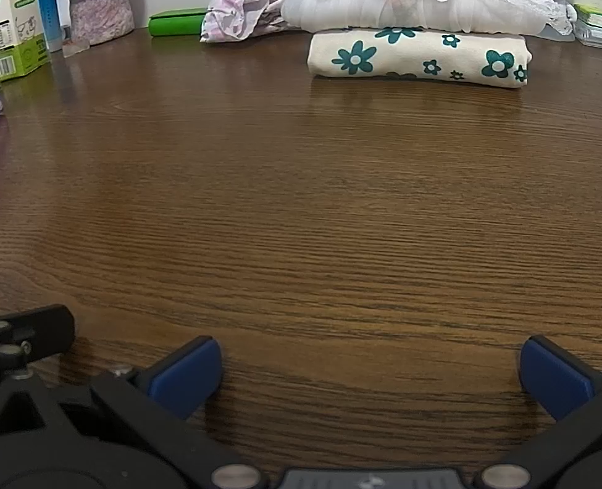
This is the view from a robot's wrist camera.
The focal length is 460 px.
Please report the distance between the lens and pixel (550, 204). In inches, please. roughly 8.5 inches
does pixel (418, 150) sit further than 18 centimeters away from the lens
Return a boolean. true
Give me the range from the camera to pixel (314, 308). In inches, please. roughly 7.1 inches
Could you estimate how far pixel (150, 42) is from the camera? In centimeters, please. roughly 57.3 centimeters
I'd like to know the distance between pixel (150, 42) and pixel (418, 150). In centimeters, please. roughly 47.3 centimeters
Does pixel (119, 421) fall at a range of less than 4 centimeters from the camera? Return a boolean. false
